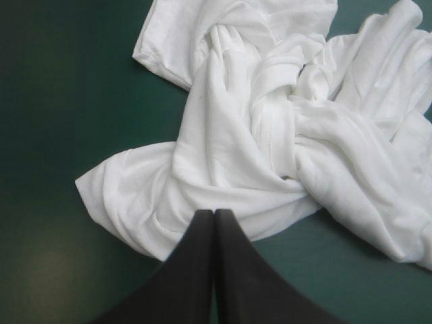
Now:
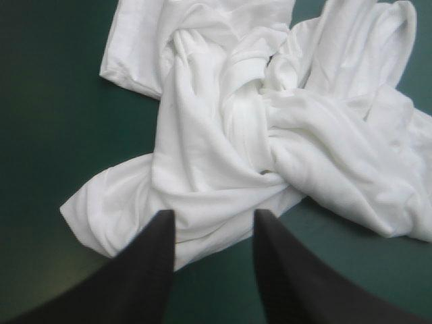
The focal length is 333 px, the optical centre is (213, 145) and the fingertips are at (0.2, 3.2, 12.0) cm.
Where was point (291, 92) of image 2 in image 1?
[322, 103]
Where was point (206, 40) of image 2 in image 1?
[243, 38]
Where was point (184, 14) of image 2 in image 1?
[225, 10]
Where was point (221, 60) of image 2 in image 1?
[255, 61]
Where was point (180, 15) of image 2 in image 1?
[221, 10]
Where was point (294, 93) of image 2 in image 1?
[325, 105]
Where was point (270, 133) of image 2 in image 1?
[296, 141]
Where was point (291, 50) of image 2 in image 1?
[325, 62]
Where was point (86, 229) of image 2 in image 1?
[99, 206]
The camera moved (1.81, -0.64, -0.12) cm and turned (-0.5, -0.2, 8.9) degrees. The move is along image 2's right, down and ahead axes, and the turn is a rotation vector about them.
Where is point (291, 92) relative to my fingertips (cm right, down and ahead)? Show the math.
Match in image 1: (322, 103)
Lens distortion: small
With the camera's turn undone = (322, 103) rotated by (0.5, 0.2, -8.9) degrees = (315, 84)
Shift in x = 315 - 291 = 24 px
Pixels from centre = 315 - 213 = 102 px
Depth = (focal length * move right - pixels from centre * move ahead) / shift = (333 * 1.81 - 102 * (-0.12)) / 24 = (602.73 - (-12.24)) / 24 = 614.97 / 24 = 25.6 cm
Right of the camera = (x - centre x) * depth / focal length = (291 - 213) * 25.6 / 333 = 6.0 cm
Down from the camera = (y - centre y) * depth / focal length = (92 - 145) * 25.6 / 333 = -4.1 cm
Offset = (right, down, depth) - fingertips = (6.0, -4.1, 25.6) - (0.2, 3.2, 12.0) = (5.8, -7.3, 13.6) cm
Would the fingertips close on that exact spot? no
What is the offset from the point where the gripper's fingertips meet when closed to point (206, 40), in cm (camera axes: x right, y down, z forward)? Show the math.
Match in image 1: (243, 38)
Lens distortion: small
With the camera's turn undone = (243, 38) rotated by (0.5, 0.2, -8.9) degrees = (227, 31)
Shift in x = 227 - 206 = 21 px
Pixels from centre = 227 - 213 = 14 px
Depth = (focal length * move right - pixels from centre * move ahead) / shift = (333 * 1.81 - 14 * (-0.12)) / 21 = (602.73 - (-1.68)) / 21 = 604.41 / 21 = 28.8 cm
Right of the camera = (x - centre x) * depth / focal length = (206 - 213) * 28.8 / 333 = -0.6 cm
Down from the camera = (y - centre y) * depth / focal length = (40 - 145) * 28.8 / 333 = -9.1 cm
Offset = (right, down, depth) - fingertips = (-0.6, -9.1, 28.8) - (0.2, 3.2, 12.0) = (-0.8, -12.3, 16.8) cm
Would the fingertips close on that exact spot? no
